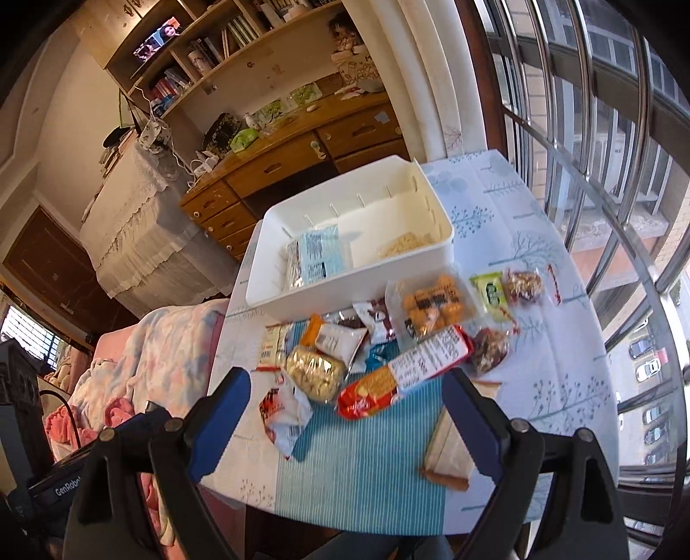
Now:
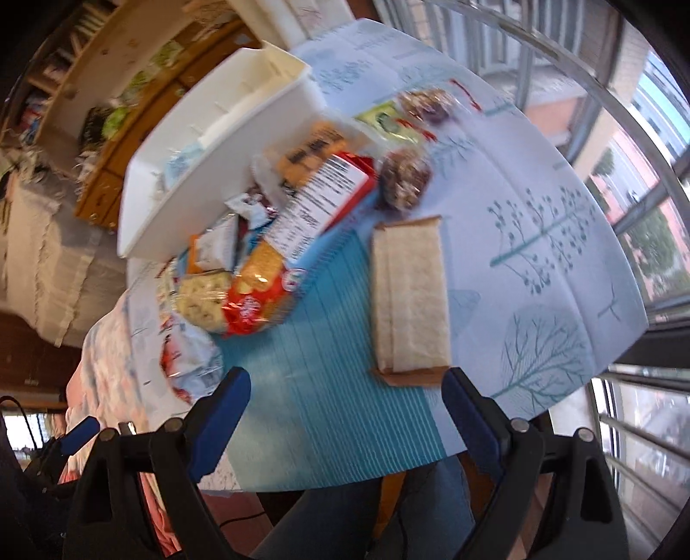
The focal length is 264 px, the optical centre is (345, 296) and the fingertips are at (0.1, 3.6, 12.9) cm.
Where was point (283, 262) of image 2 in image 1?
[396, 387]
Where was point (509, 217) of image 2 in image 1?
[545, 393]
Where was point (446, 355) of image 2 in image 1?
[468, 472]
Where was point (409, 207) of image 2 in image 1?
[484, 371]
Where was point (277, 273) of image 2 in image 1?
[389, 391]
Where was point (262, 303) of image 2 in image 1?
[371, 405]
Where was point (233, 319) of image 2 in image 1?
[344, 406]
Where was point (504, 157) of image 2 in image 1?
[561, 344]
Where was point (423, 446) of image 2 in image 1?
[430, 523]
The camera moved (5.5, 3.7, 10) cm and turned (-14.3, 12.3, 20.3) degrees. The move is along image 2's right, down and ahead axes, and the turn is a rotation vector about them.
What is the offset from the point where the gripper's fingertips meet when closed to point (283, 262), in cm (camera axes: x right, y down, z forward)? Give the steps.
In image 1: (396, 387)
Lens distortion: too large to triangulate
Depth ≈ 17.6 cm
Right of the camera ≈ -4.3 cm
Down from the camera ≈ -2.4 cm
From the fingertips = (right, down, depth) - fingertips = (-4.3, -2.4, 17.6) - (0.1, 3.6, 12.9) = (-4.4, -6.0, 4.7) cm
Between the fingers? no
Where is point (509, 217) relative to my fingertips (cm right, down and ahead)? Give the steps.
In image 1: (545, 393)
Lens distortion: too large to triangulate
Depth ≈ 18.1 cm
Right of the camera ≈ 13.6 cm
Down from the camera ≈ -6.5 cm
From the fingertips = (right, down, depth) - fingertips = (13.6, -6.5, 18.1) - (0.1, 3.6, 12.9) = (13.5, -10.1, 5.2) cm
Between the fingers? no
